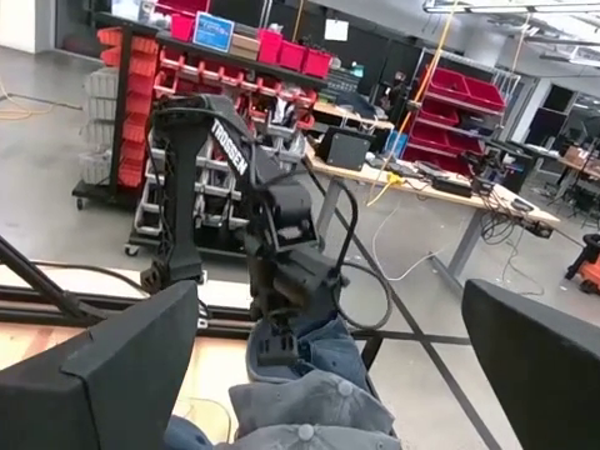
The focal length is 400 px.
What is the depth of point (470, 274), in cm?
326.7
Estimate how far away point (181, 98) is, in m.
0.58
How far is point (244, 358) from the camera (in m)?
0.74
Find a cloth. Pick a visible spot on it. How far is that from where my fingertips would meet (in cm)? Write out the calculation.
Where the fingertips would meet: at (328, 295), depth ≈ 10.9 cm
Cloth: at (319, 400), depth ≈ 43.3 cm
Ahead = object depth − fingertip depth = 43.3 − 10.9 = 32.4 cm
Right of the fingertips ≈ 2.2 cm
Down from the fingertips ≈ 16.9 cm
Distance = √(ahead² + right² + down²) = √(32.4² + 2.2² + 16.9²) = 36.6 cm
